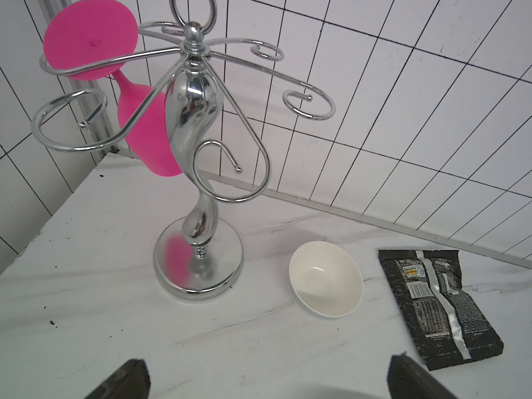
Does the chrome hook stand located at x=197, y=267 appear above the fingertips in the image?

Yes.

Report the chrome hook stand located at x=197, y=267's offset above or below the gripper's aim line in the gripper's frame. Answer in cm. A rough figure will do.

The gripper should go 15 cm down.

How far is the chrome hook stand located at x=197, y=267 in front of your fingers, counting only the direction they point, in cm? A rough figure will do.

27 cm from the fingertips.

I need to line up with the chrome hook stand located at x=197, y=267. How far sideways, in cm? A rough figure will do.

Close to 10 cm to the left.

